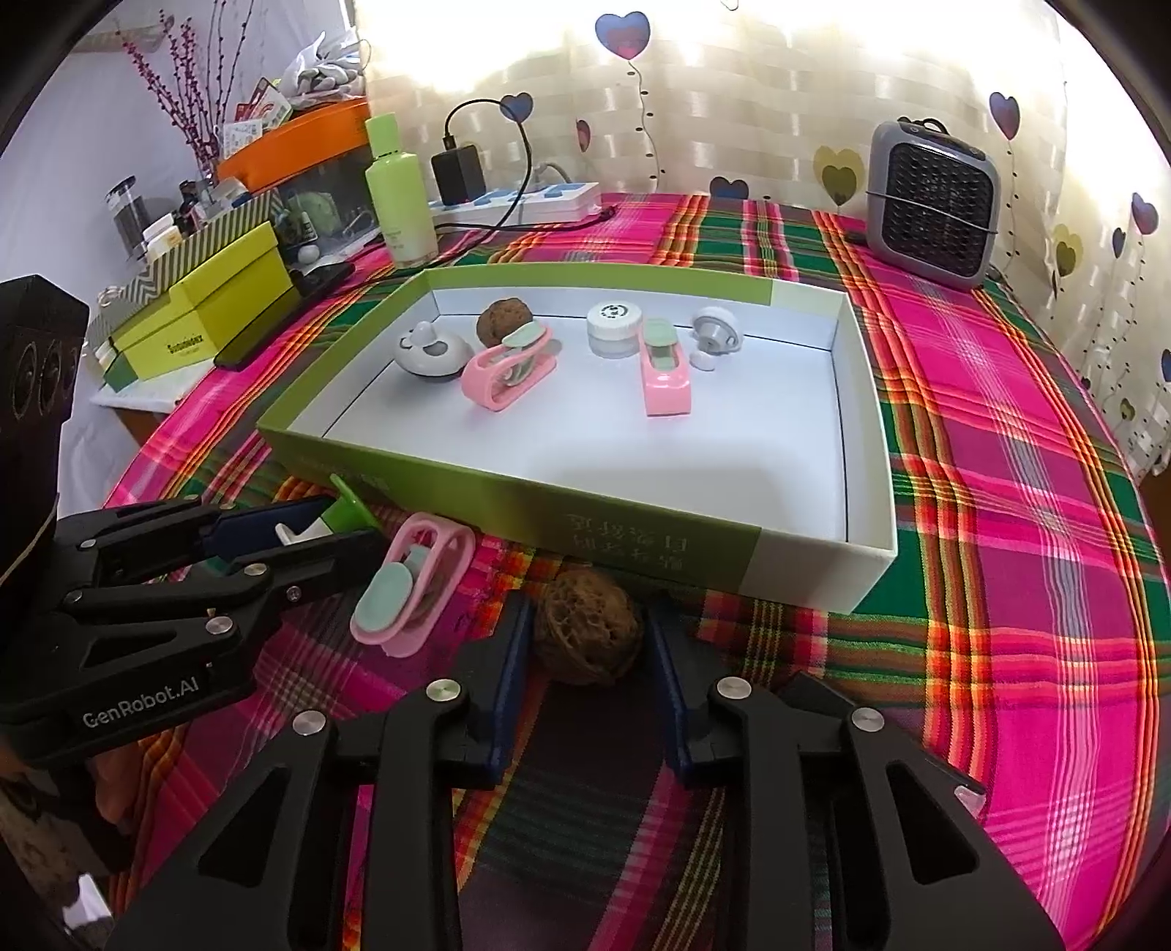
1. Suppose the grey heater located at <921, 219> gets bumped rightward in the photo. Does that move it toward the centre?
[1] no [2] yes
1
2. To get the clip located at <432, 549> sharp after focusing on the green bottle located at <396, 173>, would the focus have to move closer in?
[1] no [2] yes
2
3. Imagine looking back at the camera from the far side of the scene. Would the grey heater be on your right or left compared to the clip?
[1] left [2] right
1
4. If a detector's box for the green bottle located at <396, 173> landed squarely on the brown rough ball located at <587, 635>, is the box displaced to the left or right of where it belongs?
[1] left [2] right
2
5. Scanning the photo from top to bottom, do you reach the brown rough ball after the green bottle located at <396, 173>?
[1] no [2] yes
2
